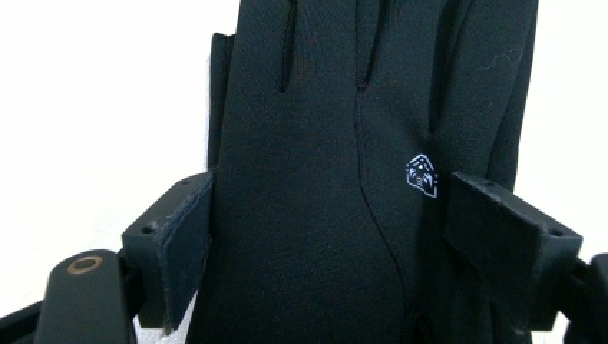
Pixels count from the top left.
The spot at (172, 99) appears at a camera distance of 13 centimetres.
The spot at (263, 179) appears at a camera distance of 10 centimetres.
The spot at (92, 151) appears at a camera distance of 12 centimetres.
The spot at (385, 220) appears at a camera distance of 10 centimetres.
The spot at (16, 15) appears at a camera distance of 14 centimetres.
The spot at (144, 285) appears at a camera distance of 7 centimetres.
